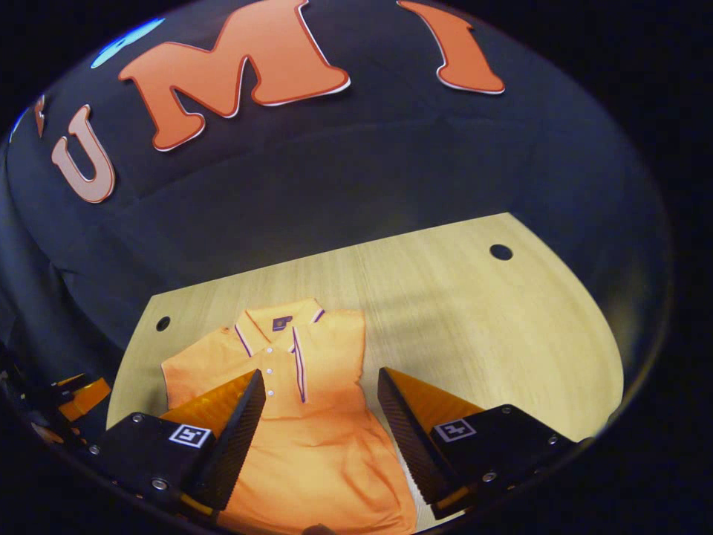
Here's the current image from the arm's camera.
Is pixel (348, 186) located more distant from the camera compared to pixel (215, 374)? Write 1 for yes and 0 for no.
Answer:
1
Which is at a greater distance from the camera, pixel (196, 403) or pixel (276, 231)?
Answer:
pixel (276, 231)
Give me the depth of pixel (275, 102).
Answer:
259 millimetres
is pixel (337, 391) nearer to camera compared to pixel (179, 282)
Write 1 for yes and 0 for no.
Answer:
1
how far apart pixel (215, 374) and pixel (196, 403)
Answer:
301 millimetres
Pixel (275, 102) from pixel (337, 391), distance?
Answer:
472 millimetres
